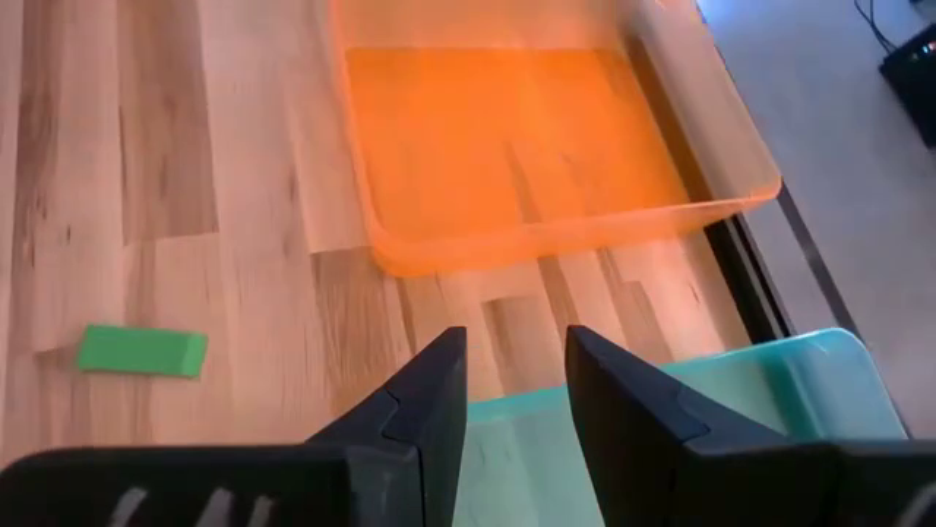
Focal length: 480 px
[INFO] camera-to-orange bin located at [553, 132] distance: 34.7 cm.
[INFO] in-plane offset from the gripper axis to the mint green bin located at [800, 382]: Right by 19.3 cm, down by 11.9 cm.
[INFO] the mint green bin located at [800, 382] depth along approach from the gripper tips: 15.7 cm.
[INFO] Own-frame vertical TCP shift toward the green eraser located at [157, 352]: Down.
